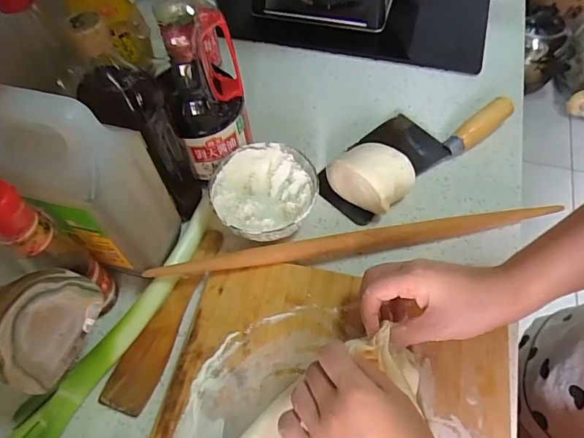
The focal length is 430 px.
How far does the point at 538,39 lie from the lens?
1.583 metres

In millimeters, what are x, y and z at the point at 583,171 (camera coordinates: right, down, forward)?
(1017, -168, 1517)

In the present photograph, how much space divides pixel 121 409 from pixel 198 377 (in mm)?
81

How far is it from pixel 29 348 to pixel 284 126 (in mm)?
396

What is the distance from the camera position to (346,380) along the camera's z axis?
307 millimetres

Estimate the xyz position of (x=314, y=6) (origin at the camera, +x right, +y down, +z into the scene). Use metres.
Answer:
(0.039, -0.362, 0.742)

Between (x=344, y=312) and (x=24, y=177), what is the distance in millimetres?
311

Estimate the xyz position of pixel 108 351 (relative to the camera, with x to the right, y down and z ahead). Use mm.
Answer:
(-182, 131, 430)

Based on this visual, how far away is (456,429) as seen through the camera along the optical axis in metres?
0.374

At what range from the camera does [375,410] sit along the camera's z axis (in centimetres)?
29.1

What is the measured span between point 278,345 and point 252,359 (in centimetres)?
2.8

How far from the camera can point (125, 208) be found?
1.266 ft

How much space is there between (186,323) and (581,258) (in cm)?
36.1

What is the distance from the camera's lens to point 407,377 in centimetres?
38.0

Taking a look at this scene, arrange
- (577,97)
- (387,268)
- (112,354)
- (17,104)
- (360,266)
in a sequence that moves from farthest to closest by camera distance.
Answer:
1. (577,97)
2. (360,266)
3. (112,354)
4. (387,268)
5. (17,104)

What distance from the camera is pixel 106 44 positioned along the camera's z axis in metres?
0.344

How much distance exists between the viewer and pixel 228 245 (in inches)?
19.96

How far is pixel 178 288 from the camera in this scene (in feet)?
1.562

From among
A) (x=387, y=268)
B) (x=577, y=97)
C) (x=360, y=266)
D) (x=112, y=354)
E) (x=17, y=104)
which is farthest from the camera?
(x=577, y=97)

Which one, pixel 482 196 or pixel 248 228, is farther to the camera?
pixel 482 196

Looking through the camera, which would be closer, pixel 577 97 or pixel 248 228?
pixel 248 228

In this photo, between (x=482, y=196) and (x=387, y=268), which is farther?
(x=482, y=196)

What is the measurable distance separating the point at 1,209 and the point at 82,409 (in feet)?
0.697
